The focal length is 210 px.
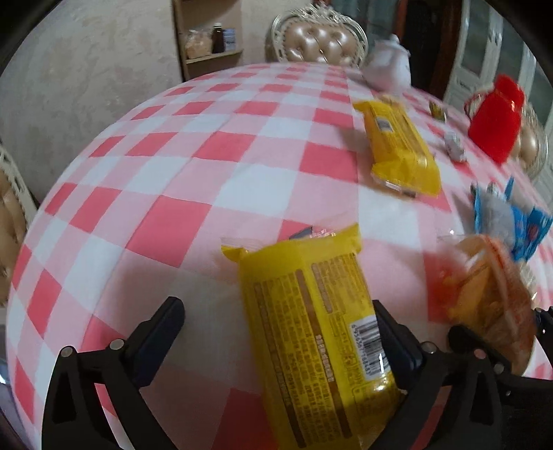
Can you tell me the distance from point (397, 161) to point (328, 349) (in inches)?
5.73

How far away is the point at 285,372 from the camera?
2.69 inches

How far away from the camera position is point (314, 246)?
8.7 cm

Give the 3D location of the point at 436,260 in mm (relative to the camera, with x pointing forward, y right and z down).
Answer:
(130, 128, 16)

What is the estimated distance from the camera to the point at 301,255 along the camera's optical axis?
0.280 ft

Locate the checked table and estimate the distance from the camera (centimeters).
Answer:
(214, 152), 19.9 centimeters

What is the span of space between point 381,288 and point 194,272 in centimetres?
11.8

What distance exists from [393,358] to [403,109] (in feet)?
1.487

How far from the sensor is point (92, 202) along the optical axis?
16.6cm

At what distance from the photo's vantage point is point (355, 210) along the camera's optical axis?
0.156 meters

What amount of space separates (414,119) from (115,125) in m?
0.579

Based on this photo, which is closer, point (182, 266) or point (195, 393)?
point (195, 393)

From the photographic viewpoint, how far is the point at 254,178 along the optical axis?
0.573ft

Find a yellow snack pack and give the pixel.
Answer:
(318, 325)

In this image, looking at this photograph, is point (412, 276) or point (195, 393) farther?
point (412, 276)

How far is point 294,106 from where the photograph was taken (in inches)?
10.66

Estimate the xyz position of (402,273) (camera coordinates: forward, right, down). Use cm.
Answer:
(12.5, 8.8, 2.4)

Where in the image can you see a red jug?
(494, 128)

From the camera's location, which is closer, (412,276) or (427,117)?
(412,276)

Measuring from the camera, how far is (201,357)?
9.8 cm
